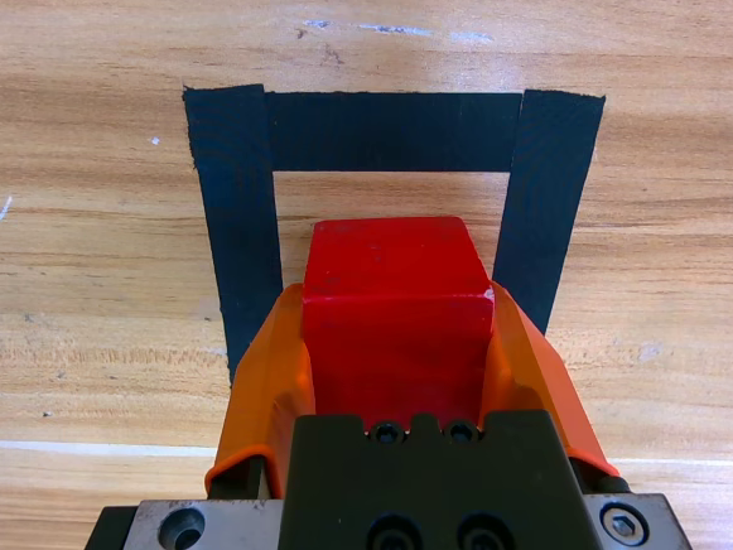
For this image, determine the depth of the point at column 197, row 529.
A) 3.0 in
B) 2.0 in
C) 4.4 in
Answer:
A) 3.0 in
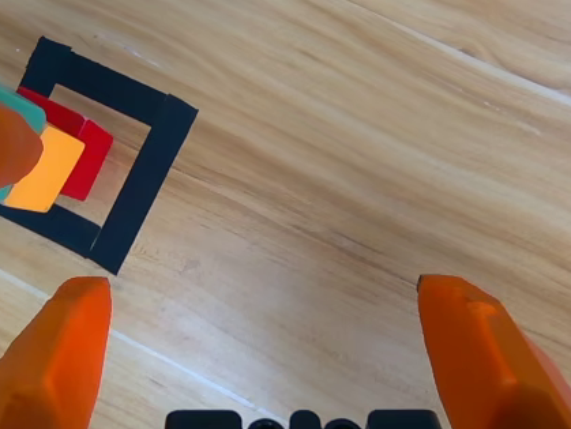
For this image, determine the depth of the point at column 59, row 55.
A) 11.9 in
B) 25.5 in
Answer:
A) 11.9 in
